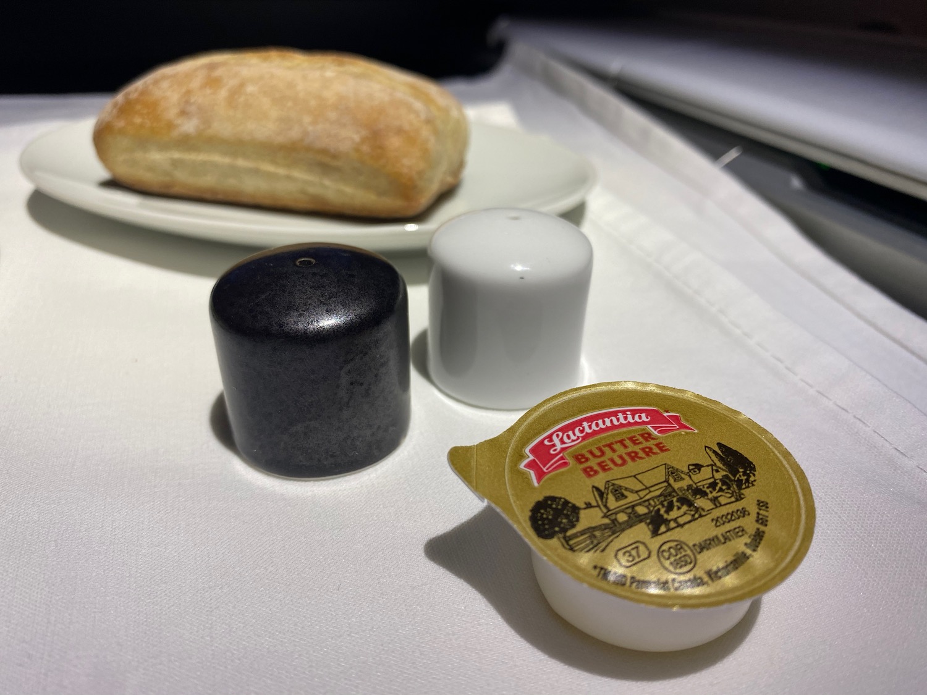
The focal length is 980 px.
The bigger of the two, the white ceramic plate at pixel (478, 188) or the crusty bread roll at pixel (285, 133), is the white ceramic plate.
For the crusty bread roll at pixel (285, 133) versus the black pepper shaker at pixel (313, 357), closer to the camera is the black pepper shaker.
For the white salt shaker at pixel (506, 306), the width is 2.9cm.
